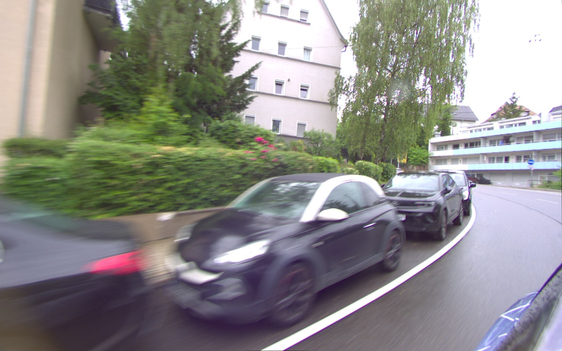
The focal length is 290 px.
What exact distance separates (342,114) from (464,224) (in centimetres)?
1119

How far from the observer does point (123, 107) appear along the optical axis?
37.4ft

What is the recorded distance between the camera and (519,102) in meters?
64.8

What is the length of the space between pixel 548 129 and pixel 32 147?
191ft

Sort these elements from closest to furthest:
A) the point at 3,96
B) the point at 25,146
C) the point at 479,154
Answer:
the point at 25,146, the point at 3,96, the point at 479,154

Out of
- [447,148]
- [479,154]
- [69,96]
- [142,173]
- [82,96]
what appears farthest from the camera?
[447,148]

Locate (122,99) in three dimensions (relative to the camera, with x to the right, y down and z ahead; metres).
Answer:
(-6.14, -2.79, 11.55)

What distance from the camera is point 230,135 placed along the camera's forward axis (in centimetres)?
1019

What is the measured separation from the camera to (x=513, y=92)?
65568mm

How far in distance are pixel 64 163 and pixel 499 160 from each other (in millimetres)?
59955

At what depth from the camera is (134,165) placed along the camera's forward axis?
535 cm

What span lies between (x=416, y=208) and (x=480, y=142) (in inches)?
2220

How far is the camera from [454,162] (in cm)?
5618

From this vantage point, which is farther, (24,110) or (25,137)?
(24,110)

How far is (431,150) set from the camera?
57841mm

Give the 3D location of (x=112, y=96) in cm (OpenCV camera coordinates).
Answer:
(-622, -274, 1097)

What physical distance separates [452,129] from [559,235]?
218 ft

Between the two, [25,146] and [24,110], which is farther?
[24,110]

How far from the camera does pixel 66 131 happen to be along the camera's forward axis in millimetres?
11027

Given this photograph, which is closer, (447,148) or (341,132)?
(341,132)

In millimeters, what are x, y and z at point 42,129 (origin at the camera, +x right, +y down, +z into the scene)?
(-7067, -1238, 8757)

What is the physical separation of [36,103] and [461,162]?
62.2 metres

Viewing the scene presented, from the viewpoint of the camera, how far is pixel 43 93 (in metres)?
8.74
